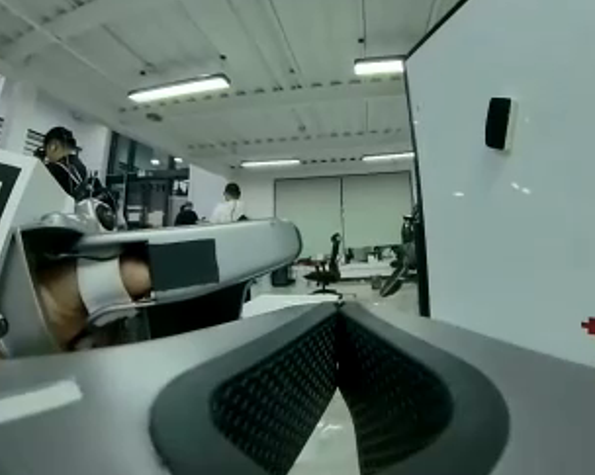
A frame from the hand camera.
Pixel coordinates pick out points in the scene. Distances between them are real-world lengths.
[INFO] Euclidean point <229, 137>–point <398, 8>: 2.5m.
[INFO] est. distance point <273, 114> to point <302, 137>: 0.5m.
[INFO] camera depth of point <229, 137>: 3.5m.
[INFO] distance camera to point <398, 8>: 1.5m.
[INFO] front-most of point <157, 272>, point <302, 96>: Point <157, 272>.
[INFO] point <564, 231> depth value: 0.4m.
